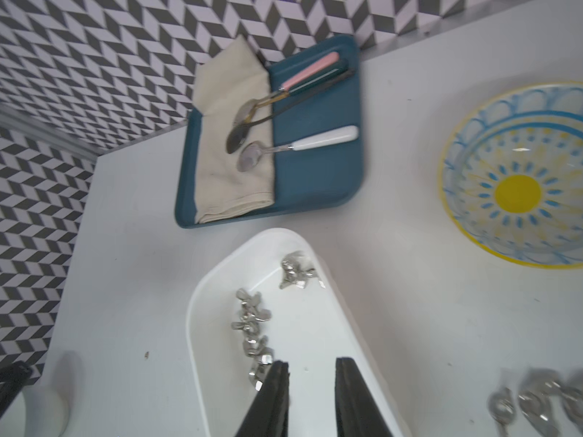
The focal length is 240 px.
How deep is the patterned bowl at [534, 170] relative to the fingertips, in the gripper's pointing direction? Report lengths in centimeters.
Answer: Around 13.3 cm forward.
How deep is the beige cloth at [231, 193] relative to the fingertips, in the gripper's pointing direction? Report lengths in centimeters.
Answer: Around 23.9 cm forward.
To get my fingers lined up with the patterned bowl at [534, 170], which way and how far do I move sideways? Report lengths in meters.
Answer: Best guess: 0.191 m to the right.
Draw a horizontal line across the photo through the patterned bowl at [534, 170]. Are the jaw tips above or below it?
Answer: In the photo, the jaw tips are below the patterned bowl at [534, 170].
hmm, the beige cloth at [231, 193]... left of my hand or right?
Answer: Going by the photo, left.
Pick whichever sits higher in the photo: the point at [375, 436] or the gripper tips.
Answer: The gripper tips are higher in the photo.
